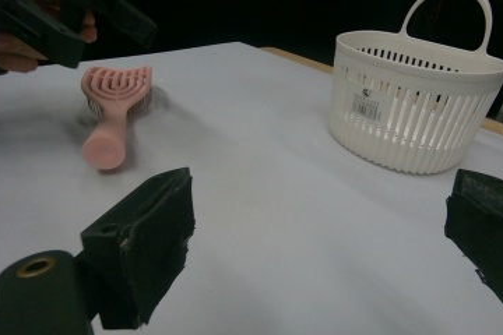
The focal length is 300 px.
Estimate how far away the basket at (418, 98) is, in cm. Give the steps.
True size ≈ 14.3 cm
Edges: (333, 87), (500, 87)
Size in pixels = 500 - 333 = 167 px
Depth = focal length × true size / size in pixels = 300 × 14.3 / 167 = 25.7 cm
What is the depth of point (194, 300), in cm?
17.3
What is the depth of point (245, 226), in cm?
22.2
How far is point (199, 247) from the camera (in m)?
0.20
